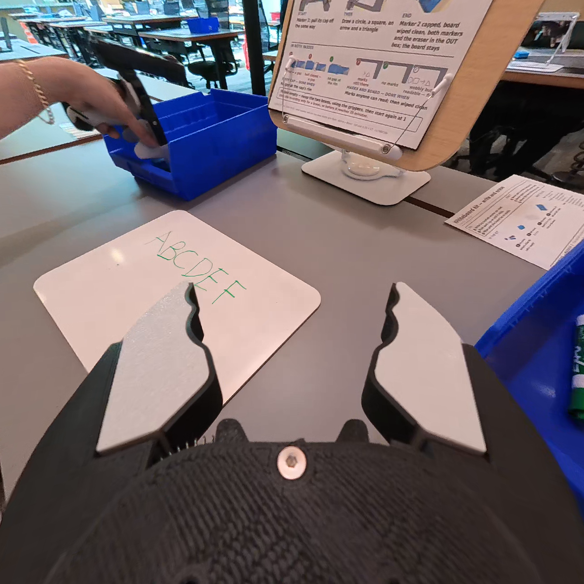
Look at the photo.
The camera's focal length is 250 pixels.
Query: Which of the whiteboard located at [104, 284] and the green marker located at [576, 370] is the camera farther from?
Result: The whiteboard
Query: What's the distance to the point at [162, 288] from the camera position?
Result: 314 mm
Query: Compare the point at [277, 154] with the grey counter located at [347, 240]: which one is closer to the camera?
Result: The grey counter located at [347, 240]
